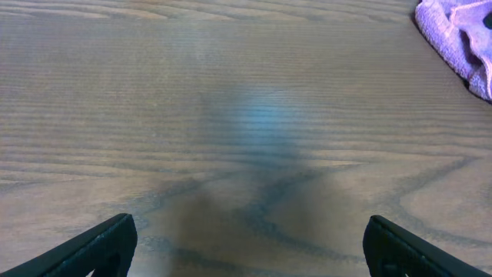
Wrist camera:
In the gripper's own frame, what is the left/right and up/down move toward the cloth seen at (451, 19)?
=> 24.6 cm right, then 7.0 cm up
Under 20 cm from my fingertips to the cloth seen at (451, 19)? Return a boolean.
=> false
